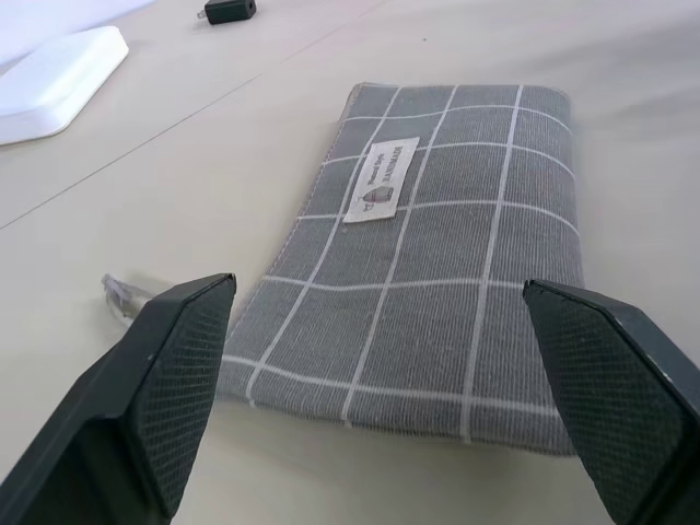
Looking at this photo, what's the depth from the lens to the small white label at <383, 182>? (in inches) approximately 8.0 in
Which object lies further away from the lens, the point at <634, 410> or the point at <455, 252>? the point at <455, 252>
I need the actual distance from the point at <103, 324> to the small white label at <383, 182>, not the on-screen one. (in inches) approximately 5.7 in
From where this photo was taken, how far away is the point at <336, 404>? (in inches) approximately 5.1 in
